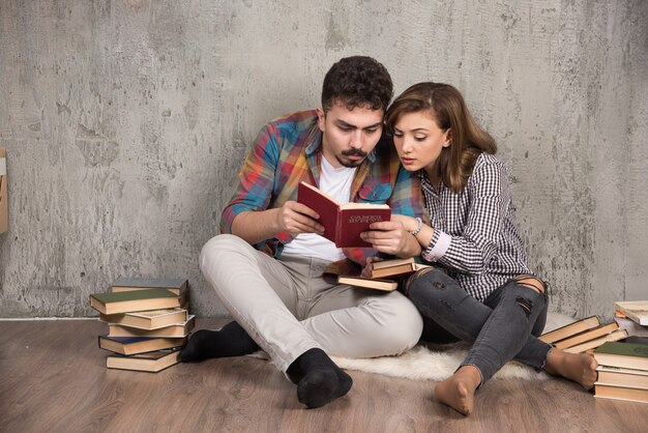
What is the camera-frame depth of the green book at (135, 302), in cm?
279.3
